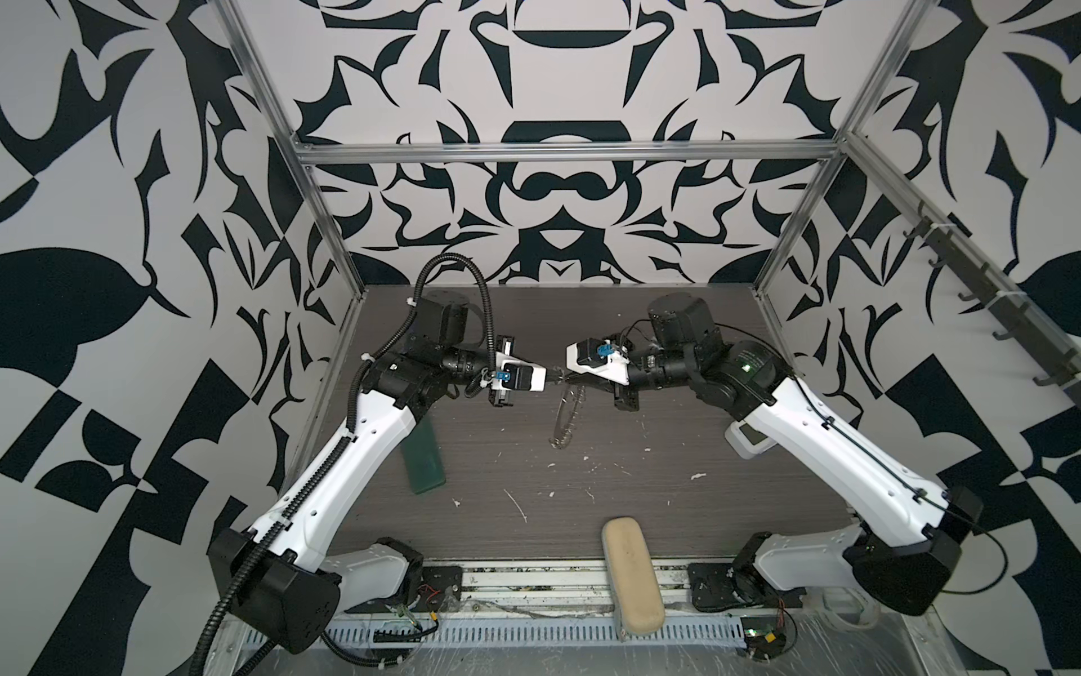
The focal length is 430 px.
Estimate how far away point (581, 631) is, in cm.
71.8
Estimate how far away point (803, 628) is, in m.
0.718
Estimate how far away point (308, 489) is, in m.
0.421
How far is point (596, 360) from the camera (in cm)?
52.1
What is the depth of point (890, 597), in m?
0.442
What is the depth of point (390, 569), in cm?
61.5
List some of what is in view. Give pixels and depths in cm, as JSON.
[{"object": "beige eyeglass case", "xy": [637, 596], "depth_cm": 71.8}, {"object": "small circuit board", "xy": [760, 634], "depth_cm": 72.5}, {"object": "green plastic card", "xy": [425, 463], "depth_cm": 88.1}]
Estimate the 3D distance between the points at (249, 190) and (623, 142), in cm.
77.0
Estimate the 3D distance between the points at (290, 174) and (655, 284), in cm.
97.7
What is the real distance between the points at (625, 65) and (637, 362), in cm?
61.8
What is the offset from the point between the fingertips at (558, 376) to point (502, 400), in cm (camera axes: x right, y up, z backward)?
-8.0, -2.7, 5.5
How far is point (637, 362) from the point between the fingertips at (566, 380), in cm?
12.5
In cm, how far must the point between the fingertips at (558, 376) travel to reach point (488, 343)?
16.5
